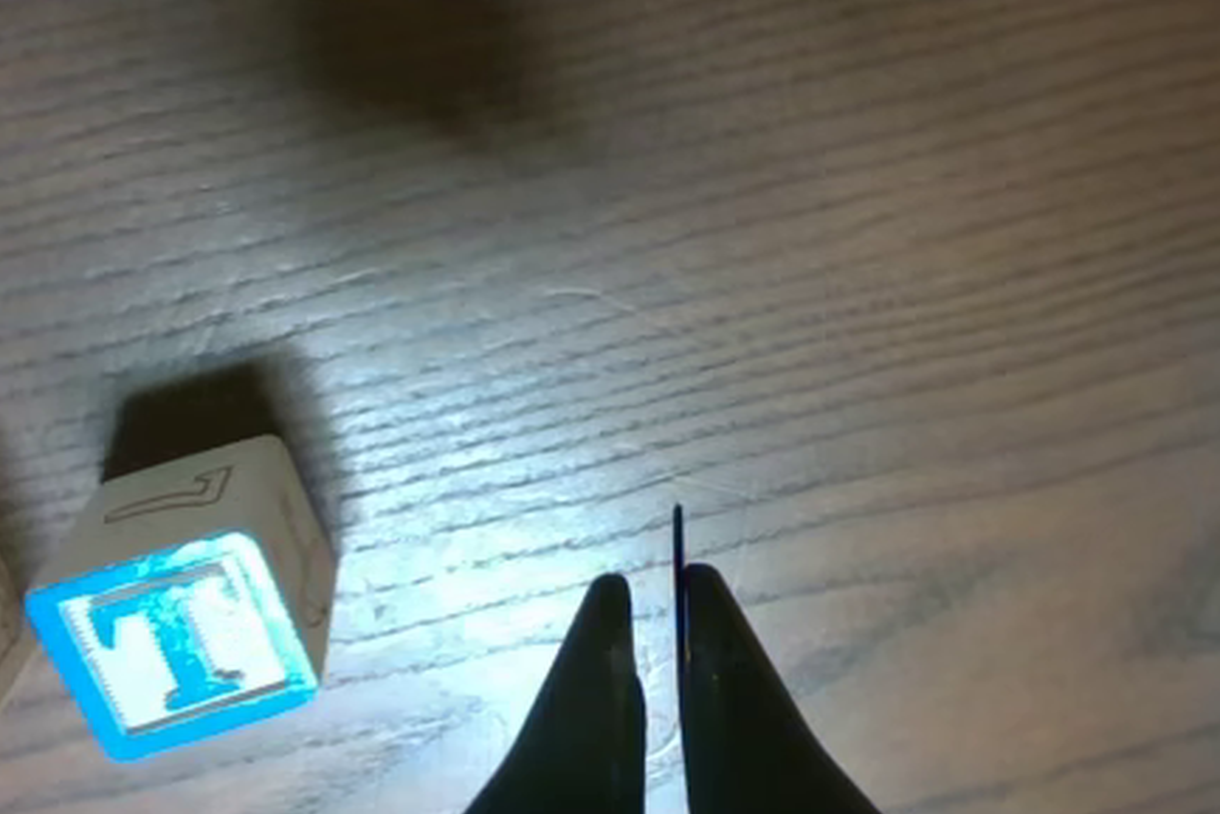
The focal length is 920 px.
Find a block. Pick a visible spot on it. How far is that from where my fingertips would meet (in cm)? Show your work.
Where the fingertips would meet: at (634, 656), depth ≈ 9.5 cm
Block: at (178, 601), depth ≈ 12.1 cm
Forward = object depth - fingertip depth = 12.1 - 9.5 = 2.6 cm
Right of the fingertips ≈ -6.1 cm
Down from the fingertips ≈ 0.3 cm
Distance = √(forward² + right² + down²) = √(2.6² + (-6.1)² + 0.3²) = 6.6 cm
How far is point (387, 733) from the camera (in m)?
0.17
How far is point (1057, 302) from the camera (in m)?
0.17
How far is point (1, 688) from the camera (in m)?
0.14
